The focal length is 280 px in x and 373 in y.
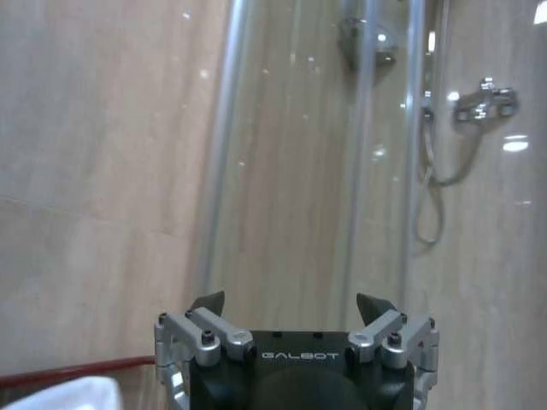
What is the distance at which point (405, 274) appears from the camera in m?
1.143

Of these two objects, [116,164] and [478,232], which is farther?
[478,232]

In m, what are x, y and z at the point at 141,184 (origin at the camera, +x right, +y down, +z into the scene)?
(-0.279, -0.040, 0.561)

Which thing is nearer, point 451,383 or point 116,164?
point 116,164

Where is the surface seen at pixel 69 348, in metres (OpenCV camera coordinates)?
(-0.352, 0.174, 0.463)

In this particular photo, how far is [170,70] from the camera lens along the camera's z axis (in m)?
0.613

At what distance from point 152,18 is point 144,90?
120mm

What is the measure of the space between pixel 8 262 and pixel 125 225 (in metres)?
0.168

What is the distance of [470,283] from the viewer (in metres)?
1.027

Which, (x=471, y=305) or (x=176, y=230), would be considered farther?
(x=471, y=305)

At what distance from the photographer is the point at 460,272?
1.049 metres

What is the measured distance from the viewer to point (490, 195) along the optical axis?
104.5 centimetres

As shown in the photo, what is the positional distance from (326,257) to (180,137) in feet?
2.739

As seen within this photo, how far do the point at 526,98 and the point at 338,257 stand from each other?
33.23 inches

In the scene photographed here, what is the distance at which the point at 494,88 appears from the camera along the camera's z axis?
108.2cm

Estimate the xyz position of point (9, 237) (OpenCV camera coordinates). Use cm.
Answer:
(-39.4, 2.9, 40.3)

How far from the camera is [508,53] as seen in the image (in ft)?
3.584

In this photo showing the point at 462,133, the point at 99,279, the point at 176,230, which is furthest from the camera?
the point at 462,133

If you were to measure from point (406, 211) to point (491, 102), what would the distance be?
1.417ft

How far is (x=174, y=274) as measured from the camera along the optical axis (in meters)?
0.623

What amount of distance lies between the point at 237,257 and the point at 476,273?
920 mm

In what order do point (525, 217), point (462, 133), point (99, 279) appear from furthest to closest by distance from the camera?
point (462, 133) → point (525, 217) → point (99, 279)

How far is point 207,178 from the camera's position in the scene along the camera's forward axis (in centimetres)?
67.2
